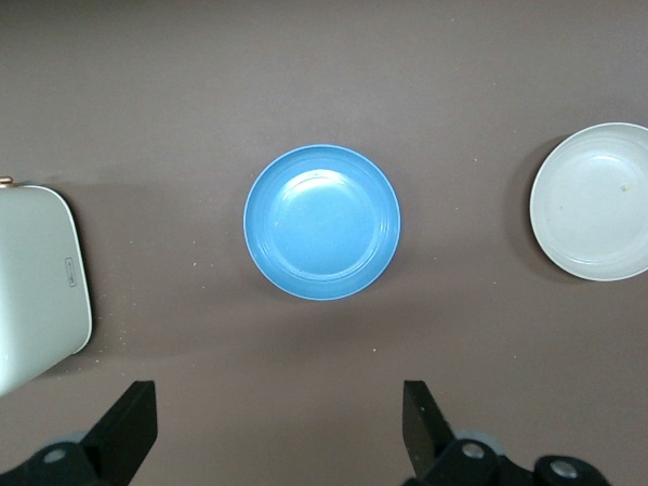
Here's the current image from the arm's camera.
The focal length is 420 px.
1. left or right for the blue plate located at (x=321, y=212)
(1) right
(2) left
1
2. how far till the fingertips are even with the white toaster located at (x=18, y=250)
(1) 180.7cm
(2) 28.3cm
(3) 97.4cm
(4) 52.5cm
2
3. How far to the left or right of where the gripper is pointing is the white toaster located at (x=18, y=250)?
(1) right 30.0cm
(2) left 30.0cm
2
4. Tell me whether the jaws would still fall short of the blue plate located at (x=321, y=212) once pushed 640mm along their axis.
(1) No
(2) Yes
1
